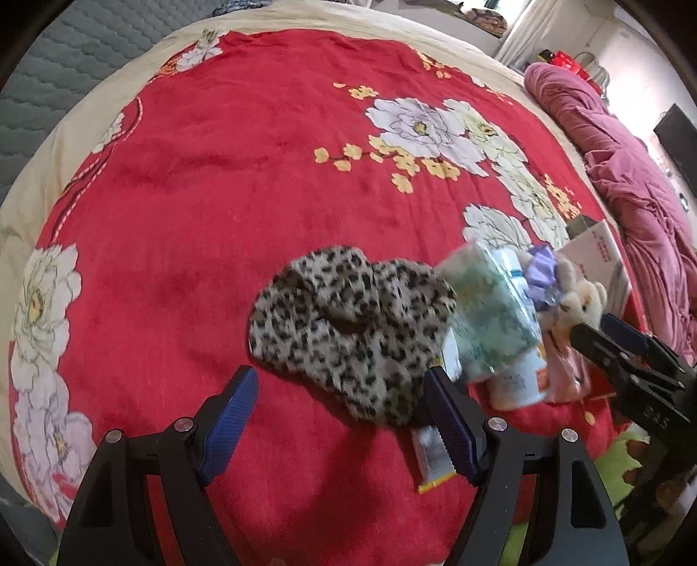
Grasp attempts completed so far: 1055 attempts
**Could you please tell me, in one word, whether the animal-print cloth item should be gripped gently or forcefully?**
Gently

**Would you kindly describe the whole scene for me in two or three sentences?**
A spotted, animal-print cloth item lies in the middle of a red floral cover, with black gripper fingers reaching in from the bottom of the view. To its right is a cluster of items, including a white bottle, a clear plastic package and a soft toy. A rumpled pink cloth lies at the upper right.

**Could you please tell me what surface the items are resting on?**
They are resting on a red cover with a floral pattern.

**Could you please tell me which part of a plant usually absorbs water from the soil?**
The roots

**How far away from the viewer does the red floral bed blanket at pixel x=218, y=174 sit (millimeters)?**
Somewhere near 177 mm.

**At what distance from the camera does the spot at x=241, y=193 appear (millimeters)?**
Roughly 174 mm from the viewpoint.

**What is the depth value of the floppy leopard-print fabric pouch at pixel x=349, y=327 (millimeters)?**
It's roughly 133 mm from the lens.

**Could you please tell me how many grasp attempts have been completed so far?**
So far, 1055 grasp attempts have been completed.

